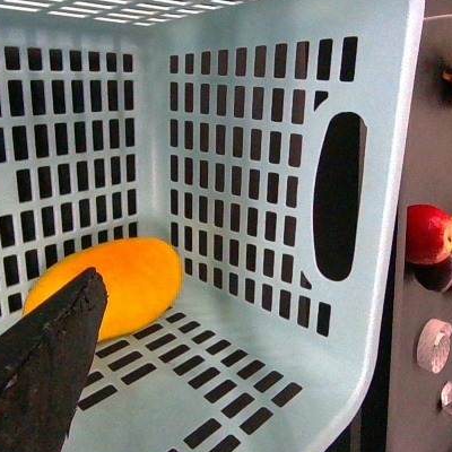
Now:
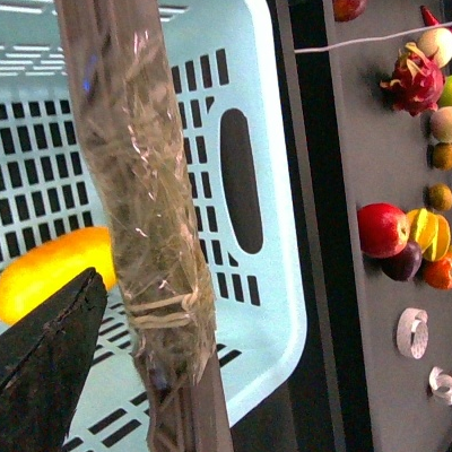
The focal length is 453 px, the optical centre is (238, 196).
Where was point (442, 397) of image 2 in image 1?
[451, 414]
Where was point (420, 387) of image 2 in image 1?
[432, 401]
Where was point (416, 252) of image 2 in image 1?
out of view
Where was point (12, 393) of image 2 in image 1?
on the gripper
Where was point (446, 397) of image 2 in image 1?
out of view
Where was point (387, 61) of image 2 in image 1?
out of view
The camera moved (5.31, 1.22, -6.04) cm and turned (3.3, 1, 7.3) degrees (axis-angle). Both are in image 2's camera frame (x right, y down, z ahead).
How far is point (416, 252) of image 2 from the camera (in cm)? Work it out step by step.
Match in image 1: out of view, so can't triangulate
Estimated depth ≈ 83.9 cm
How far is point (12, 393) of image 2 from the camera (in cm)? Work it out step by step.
Match in image 1: it moves with the camera, so can't triangulate
Estimated depth ≈ 6.6 cm
